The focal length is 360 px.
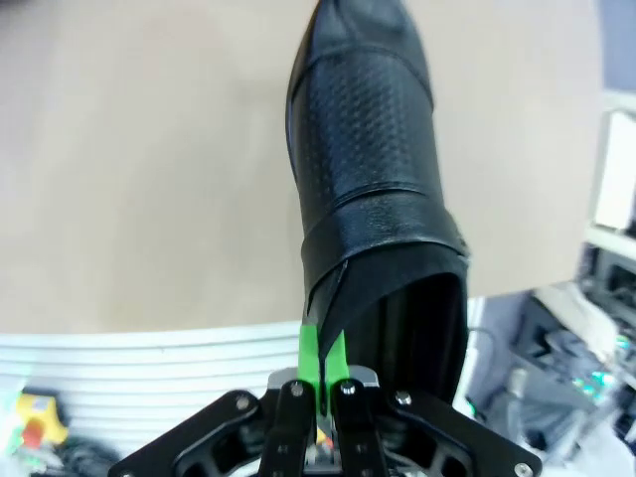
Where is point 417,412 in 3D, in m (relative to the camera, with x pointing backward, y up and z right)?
(-0.092, -0.047, 0.028)

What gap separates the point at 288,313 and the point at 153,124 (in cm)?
21.6

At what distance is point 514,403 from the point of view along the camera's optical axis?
1714mm

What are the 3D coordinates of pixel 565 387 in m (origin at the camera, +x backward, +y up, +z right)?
(-1.557, -0.784, 1.377)

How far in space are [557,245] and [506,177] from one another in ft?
0.50

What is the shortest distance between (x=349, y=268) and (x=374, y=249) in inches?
0.41

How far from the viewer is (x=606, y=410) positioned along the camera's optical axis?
6.081ft

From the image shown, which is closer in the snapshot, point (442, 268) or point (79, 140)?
point (442, 268)

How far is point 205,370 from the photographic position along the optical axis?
50.9cm

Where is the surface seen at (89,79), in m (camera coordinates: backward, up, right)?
(-0.238, 0.139, -0.191)

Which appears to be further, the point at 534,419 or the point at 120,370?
the point at 534,419

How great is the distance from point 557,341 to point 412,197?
176.5cm

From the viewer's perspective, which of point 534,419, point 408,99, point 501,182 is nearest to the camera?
point 408,99

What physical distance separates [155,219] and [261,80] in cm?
14.8

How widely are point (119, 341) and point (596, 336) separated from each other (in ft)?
5.89

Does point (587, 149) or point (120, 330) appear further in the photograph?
point (587, 149)

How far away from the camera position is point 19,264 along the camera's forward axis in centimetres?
26.6

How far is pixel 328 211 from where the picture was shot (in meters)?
0.14

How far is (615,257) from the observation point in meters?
1.62

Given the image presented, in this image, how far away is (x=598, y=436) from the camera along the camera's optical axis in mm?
1923

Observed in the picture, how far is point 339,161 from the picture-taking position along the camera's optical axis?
0.14 metres

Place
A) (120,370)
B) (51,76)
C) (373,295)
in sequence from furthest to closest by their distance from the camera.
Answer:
(120,370) → (51,76) → (373,295)

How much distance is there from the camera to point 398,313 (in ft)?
0.50
